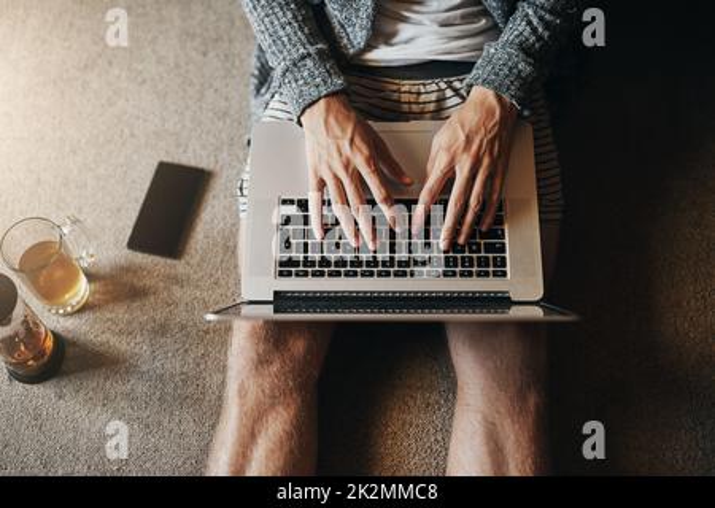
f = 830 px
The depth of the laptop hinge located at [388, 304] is 37.8 in.
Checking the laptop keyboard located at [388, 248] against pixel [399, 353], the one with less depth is the laptop keyboard located at [388, 248].
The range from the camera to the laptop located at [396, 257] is 38.2 in.
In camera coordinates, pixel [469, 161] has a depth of 38.6 in.
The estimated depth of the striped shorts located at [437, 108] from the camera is 41.7 in.
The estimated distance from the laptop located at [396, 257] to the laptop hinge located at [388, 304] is 2.2 in.
